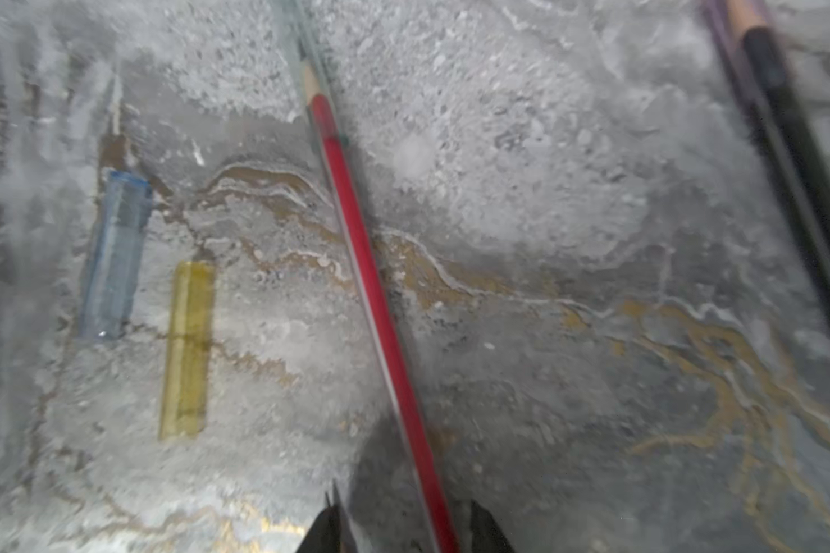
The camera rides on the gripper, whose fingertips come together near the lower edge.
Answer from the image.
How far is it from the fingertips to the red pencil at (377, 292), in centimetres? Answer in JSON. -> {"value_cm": 6.0}
